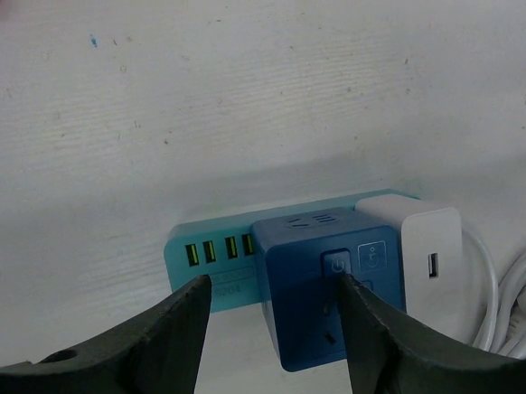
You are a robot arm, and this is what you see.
**Question:** Would 'it's to the left of the teal socket strip located at 215,248' be a correct hint for locating the white plug located at 428,226 in this photo?
**Answer:** No.

**Question:** From the camera's view, which side of the white plug located at 428,226 faces away from the teal socket strip located at 215,248, right or left, so a sideways reach there won't hit the teal socket strip located at 215,248?
**Answer:** Right.

